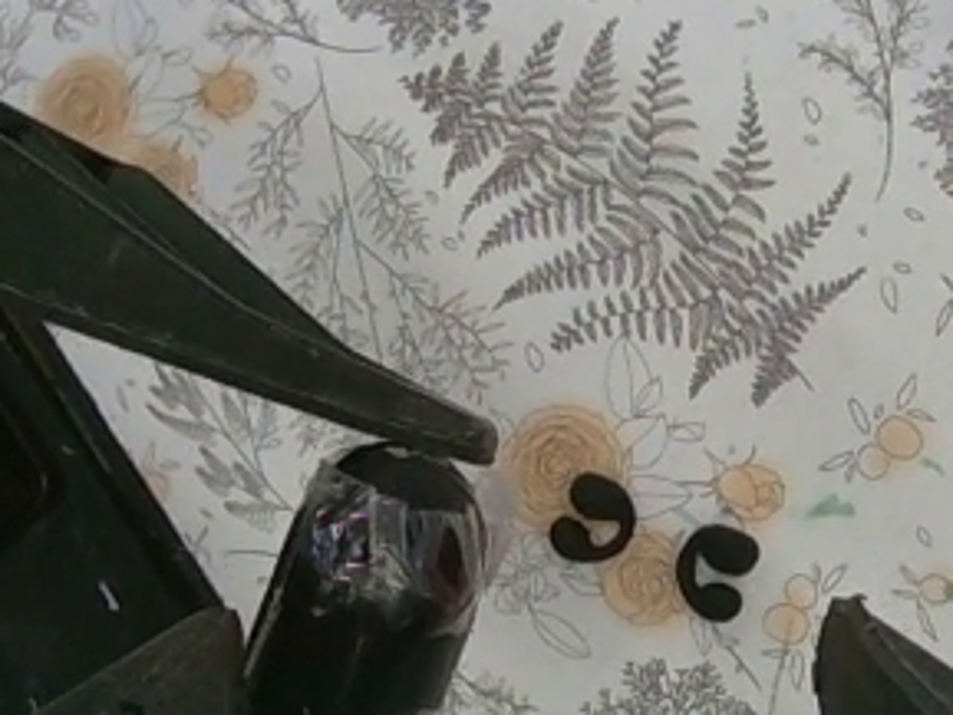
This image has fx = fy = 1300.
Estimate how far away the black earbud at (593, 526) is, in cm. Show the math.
Real size ~ 2.5 cm
Edges: (578, 560), (614, 483)
Size in pixels = sqrt((614 - 578)**2 + (560 - 483)**2) = 85 px
Distance from the camera = focal length * real size / size in pixels = 1300 * 2.5 / 85 = 38.2 cm
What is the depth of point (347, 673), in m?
0.15
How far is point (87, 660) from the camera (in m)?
0.43
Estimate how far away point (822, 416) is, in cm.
36.9
